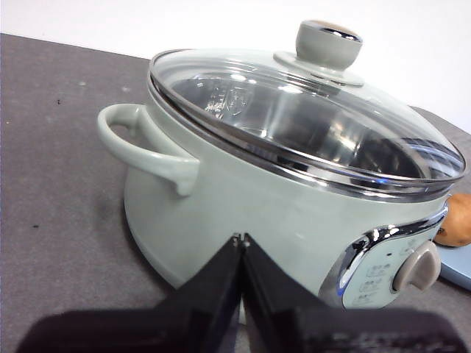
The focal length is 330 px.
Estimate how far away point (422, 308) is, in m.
0.316
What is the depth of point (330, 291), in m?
0.200
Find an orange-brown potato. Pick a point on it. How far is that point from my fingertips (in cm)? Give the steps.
Where the fingertips would meet: pixel (240, 244), depth ≈ 13.3 cm
Orange-brown potato: pixel (455, 234), depth ≈ 38.8 cm
Ahead = object depth − fingertip depth = 38.8 − 13.3 = 25.5 cm
Right of the fingertips ≈ 24.8 cm
Down from the fingertips ≈ 4.0 cm
Distance = √(ahead² + right² + down²) = √(25.5² + 24.8² + 4.0²) = 35.8 cm
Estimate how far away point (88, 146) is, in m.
0.380
